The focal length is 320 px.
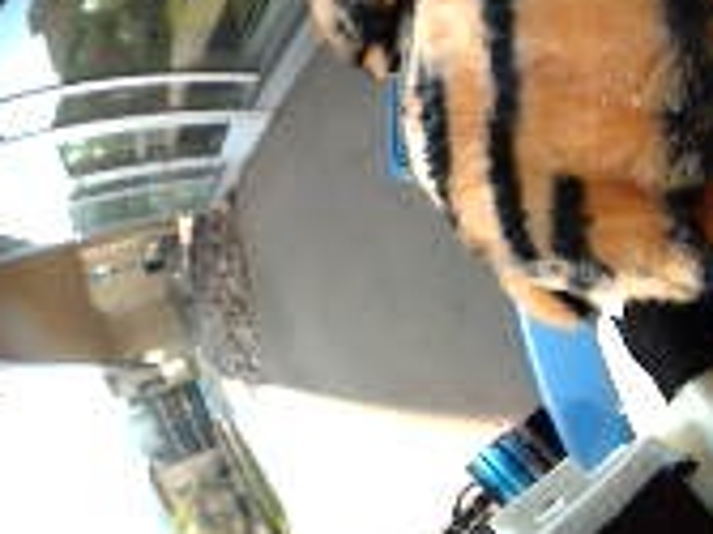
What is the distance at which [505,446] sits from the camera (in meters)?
0.36

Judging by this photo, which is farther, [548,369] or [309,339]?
[309,339]

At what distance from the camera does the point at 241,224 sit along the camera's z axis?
394.7 centimetres

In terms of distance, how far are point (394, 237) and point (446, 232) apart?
33.1 cm

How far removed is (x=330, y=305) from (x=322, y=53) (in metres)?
1.63

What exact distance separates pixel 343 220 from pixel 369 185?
0.34m

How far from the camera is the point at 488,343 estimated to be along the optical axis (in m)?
1.20

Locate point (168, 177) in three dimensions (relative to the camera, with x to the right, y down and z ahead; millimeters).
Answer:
(-2025, -928, 3227)

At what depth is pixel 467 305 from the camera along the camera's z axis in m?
1.25

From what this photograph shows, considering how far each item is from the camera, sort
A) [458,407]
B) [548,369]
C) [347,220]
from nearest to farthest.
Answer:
[548,369]
[458,407]
[347,220]

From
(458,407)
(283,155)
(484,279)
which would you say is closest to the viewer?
(484,279)

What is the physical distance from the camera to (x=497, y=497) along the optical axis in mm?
386

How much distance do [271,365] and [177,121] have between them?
304.0 cm

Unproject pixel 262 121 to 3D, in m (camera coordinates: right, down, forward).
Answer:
(-0.808, -1.180, 2.557)

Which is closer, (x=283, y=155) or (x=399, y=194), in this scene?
(x=399, y=194)

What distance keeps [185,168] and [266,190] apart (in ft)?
3.32

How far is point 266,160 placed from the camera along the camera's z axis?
9.293 feet

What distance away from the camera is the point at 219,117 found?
2.34 metres

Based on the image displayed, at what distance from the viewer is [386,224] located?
5.225ft

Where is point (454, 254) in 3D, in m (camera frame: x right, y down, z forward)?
(0.390, -0.052, 1.259)

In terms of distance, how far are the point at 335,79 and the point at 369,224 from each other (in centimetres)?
87.1

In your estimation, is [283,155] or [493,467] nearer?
[493,467]

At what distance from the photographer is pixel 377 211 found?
1.63 meters
